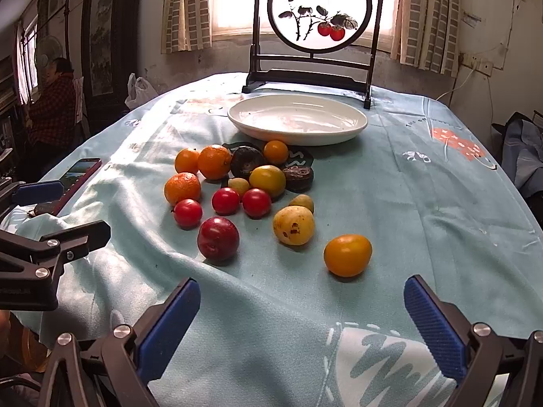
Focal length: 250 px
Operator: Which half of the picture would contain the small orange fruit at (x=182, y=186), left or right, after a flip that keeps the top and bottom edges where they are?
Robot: right
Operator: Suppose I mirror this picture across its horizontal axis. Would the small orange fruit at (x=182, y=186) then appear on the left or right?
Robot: left
